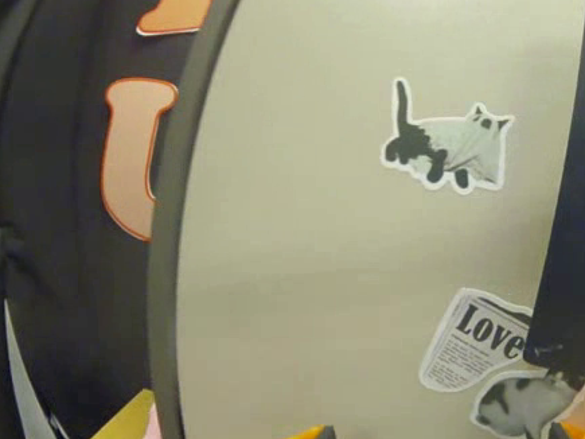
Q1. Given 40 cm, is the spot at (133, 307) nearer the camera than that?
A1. no

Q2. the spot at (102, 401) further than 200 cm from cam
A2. no

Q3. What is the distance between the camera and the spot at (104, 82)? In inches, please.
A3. 28.9 in

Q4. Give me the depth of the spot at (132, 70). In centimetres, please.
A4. 72.0 cm

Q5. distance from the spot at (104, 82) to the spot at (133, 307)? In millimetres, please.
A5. 465 mm

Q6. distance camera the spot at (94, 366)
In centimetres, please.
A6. 80.4 cm

